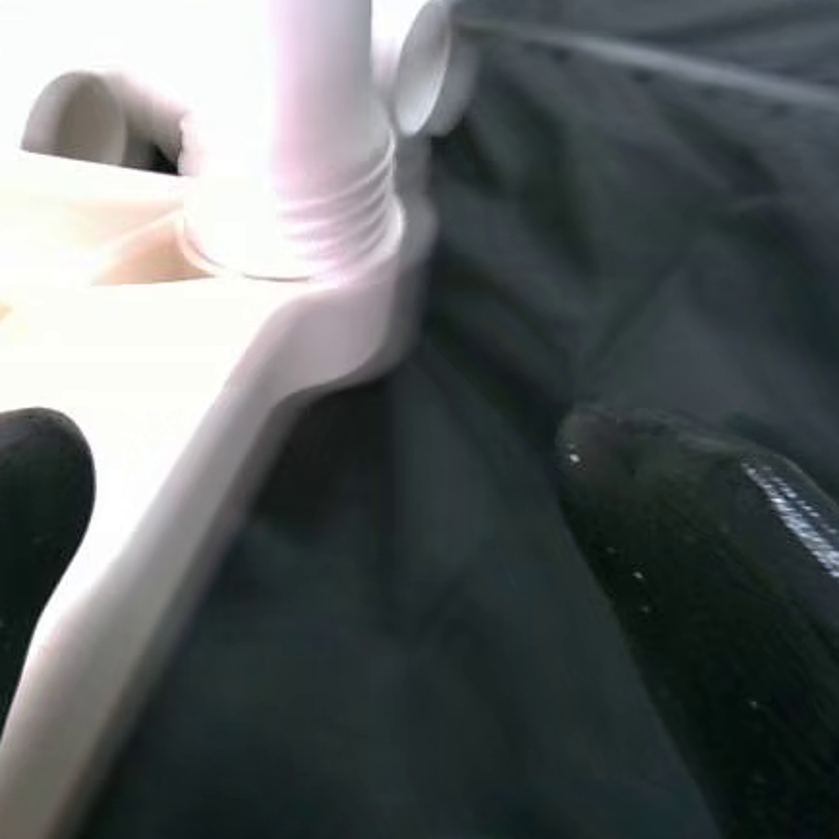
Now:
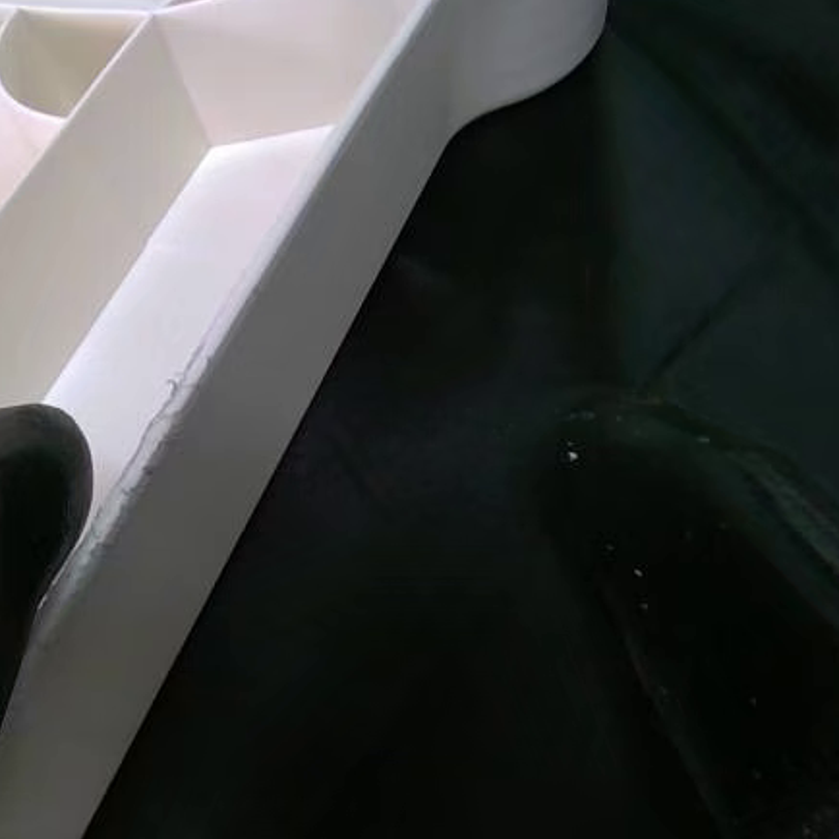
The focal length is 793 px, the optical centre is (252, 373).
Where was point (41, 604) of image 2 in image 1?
on the gripper
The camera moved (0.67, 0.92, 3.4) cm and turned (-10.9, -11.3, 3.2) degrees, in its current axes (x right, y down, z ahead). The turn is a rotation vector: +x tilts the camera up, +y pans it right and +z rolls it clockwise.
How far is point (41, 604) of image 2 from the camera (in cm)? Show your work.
Same point in image 1: it moves with the camera, so can't triangulate
Depth by eye ~ 8.2 cm
